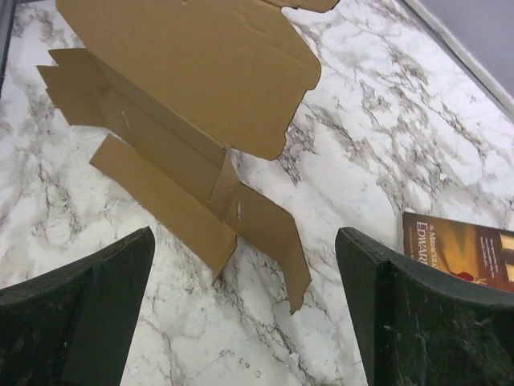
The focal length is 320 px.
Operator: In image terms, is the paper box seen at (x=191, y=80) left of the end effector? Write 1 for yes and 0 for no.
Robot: 1
